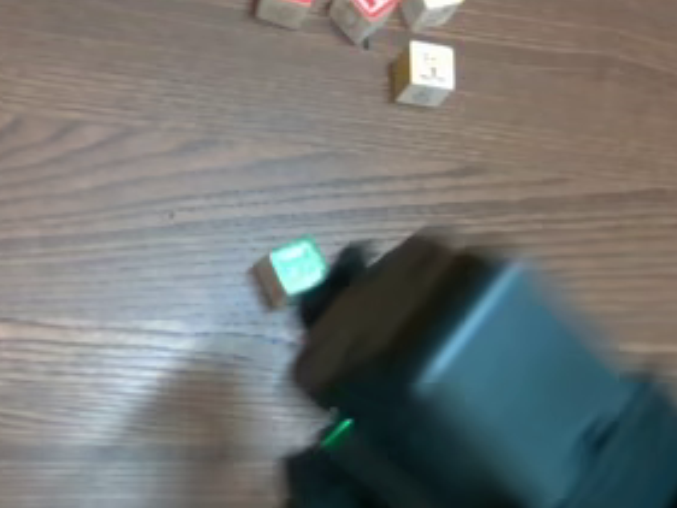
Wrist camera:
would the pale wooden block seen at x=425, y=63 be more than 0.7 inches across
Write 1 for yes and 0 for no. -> 1
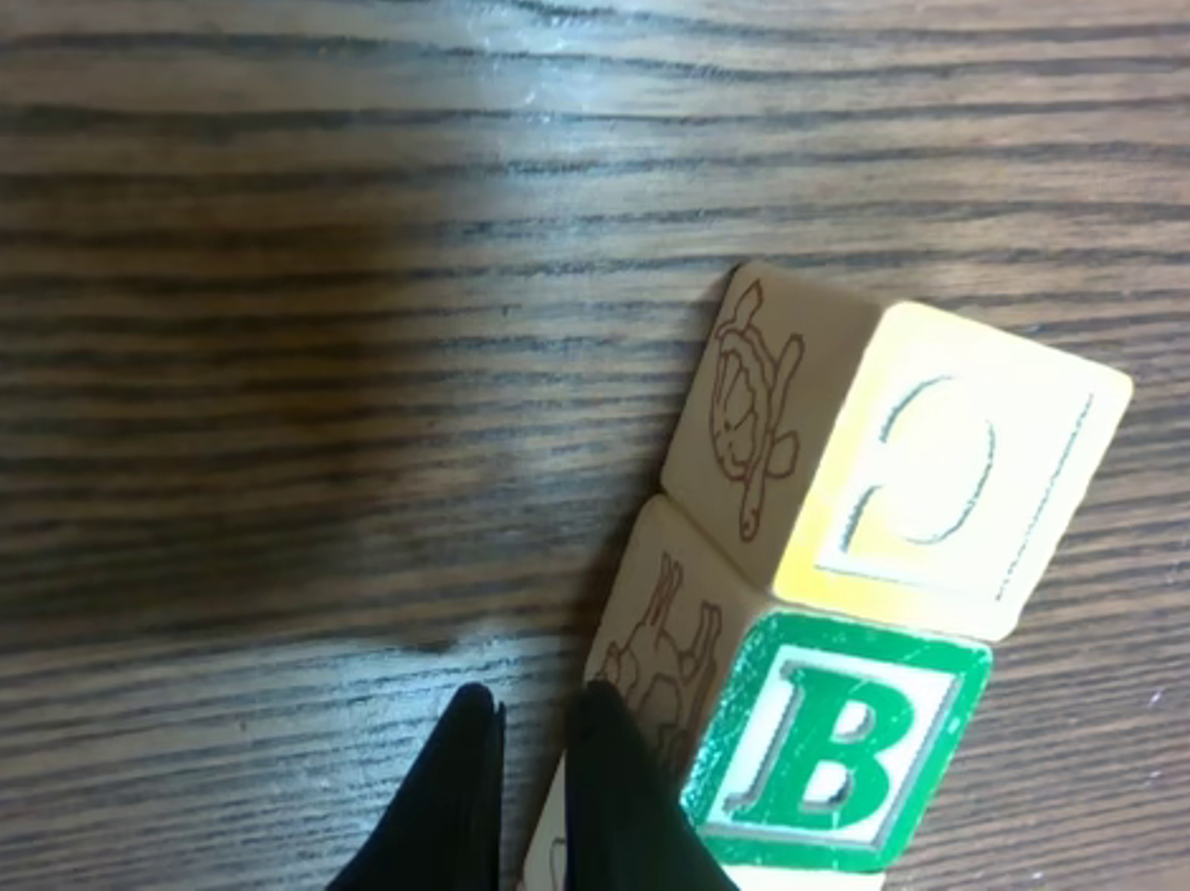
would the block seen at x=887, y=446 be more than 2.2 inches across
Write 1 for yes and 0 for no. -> 0
